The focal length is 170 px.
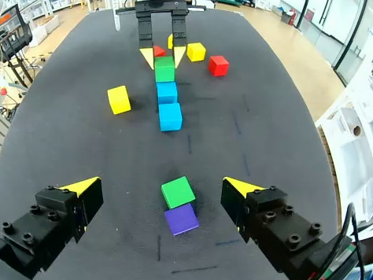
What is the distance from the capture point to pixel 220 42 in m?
0.39

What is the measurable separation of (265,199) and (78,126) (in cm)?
27.5

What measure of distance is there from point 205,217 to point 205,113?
0.16 m

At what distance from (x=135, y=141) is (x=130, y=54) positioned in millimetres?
225

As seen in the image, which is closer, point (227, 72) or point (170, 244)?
point (170, 244)

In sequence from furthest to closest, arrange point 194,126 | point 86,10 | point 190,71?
point 86,10 > point 190,71 > point 194,126

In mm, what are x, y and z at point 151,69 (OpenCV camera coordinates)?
(-70, -143, 311)

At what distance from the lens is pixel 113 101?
229mm

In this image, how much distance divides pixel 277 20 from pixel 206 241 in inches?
182.51

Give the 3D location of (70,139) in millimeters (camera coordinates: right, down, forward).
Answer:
(-185, 4, 220)

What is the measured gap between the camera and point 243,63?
357mm

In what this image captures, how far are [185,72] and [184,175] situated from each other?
207mm

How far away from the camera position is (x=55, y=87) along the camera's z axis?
0.869 ft

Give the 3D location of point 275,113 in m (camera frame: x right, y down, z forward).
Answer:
(0.180, -0.049, 0.295)

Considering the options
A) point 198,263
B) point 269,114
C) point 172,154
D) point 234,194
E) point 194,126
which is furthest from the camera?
point 269,114

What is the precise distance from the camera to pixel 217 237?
18.7 cm

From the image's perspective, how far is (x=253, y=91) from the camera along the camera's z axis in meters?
0.32

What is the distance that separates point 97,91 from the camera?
10.67 inches

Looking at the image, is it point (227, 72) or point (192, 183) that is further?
point (227, 72)

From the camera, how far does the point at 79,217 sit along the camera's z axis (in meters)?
0.07

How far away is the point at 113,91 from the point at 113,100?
18mm

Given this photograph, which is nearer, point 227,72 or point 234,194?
point 234,194

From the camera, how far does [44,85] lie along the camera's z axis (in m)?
0.26
